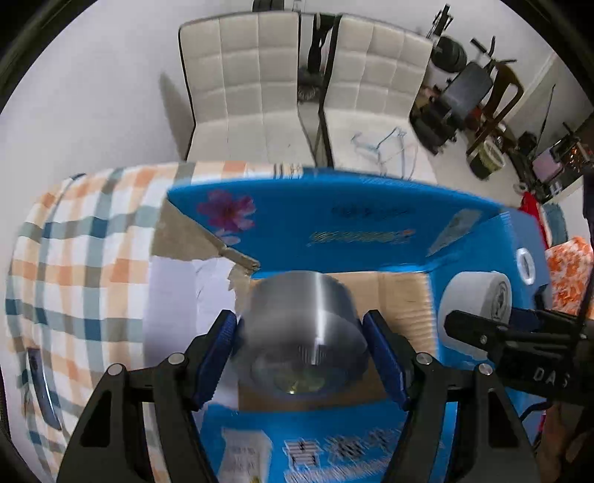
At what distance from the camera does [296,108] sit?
73.7 cm

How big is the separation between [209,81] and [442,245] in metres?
0.814

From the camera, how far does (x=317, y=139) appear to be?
0.764 meters

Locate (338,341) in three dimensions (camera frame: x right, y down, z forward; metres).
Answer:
(0.016, 0.036, 0.086)

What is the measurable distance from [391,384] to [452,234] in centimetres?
20.5

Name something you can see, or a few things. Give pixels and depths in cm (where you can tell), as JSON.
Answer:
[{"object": "checked cloth", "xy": [74, 260]}, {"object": "open blue cardboard box", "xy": [334, 223], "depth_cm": 19.1}, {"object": "steel strainer cup", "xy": [303, 334], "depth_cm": 8.4}]

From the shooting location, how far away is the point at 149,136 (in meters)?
0.619

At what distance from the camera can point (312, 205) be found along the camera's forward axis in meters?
0.174

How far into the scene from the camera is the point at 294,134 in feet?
2.297

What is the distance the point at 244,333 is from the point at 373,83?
93.1 centimetres

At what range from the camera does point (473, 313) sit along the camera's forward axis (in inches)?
4.46

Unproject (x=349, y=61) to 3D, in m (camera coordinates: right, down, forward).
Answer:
(0.179, -0.664, 0.572)

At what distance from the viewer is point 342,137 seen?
70.5cm

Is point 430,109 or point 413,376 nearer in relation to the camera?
point 413,376

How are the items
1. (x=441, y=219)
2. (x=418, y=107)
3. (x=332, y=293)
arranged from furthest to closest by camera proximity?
(x=418, y=107)
(x=441, y=219)
(x=332, y=293)

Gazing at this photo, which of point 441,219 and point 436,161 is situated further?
point 436,161

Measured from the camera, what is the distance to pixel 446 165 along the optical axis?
4.303 ft

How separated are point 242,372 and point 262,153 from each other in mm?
682
